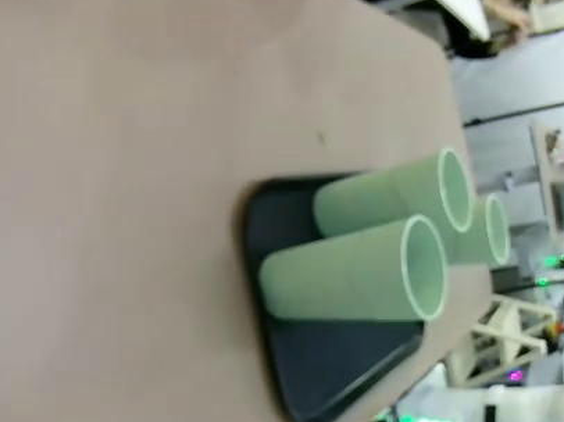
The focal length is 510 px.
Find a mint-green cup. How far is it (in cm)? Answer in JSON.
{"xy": [382, 272], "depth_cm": 39.0}
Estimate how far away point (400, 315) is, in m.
0.403
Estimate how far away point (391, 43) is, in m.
0.804
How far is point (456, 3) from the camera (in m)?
1.219
